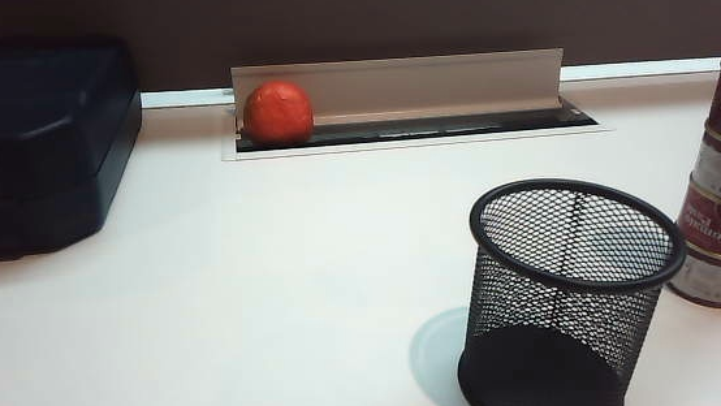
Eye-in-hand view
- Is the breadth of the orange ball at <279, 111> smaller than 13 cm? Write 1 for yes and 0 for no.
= 1
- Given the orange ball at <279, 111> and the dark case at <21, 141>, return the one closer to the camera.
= dark case
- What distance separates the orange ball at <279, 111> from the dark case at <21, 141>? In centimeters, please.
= 24
